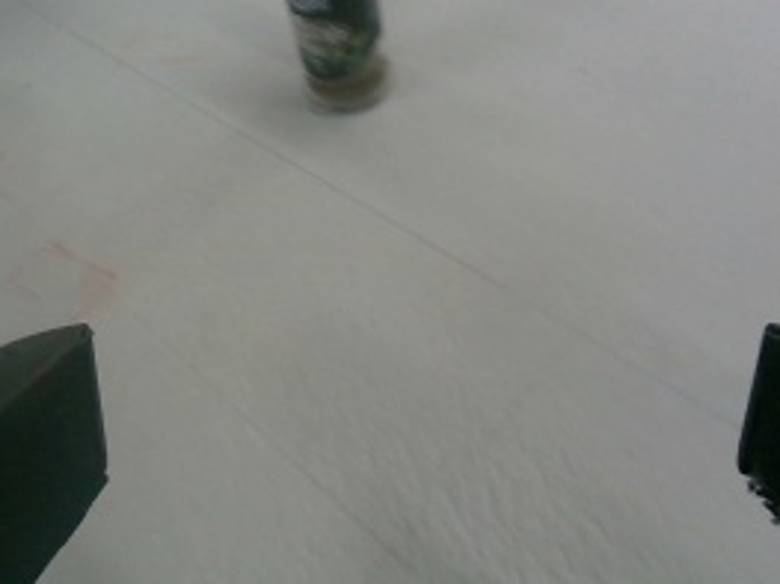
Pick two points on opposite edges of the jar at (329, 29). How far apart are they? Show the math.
Real span ≈ 3.4 cm
Edge pixels: (294, 35), (376, 22)
Span in the image = √((376 − 294)² + (35 − 22)²) = 83 px
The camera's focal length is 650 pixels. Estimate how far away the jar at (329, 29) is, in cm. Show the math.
Distance from the camera = focal length × real span ÷ span in the image = 650 × 3.4 ÷ 83 = 26.6 cm
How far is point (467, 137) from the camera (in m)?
0.272
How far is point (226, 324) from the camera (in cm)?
23.7
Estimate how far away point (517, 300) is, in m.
0.223
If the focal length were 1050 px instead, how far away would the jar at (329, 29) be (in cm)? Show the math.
Distance from the camera = focal length × real span ÷ span in the image = 1050 × 3.4 ÷ 83 = 43.0 cm
